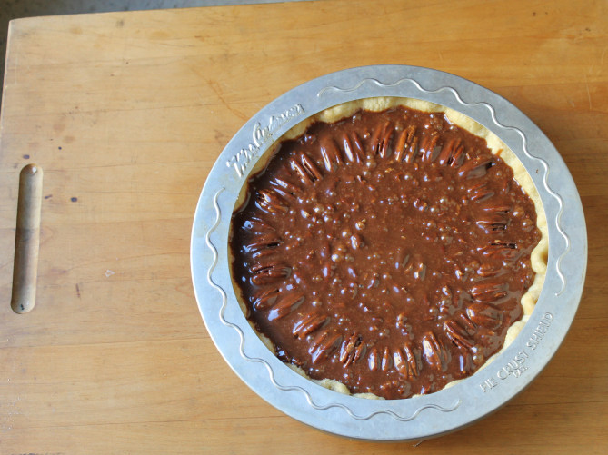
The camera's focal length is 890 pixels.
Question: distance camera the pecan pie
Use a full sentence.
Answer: The distance from the camera to the pecan pie comes out to 593 millimetres.

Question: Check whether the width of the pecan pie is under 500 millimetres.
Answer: Yes.

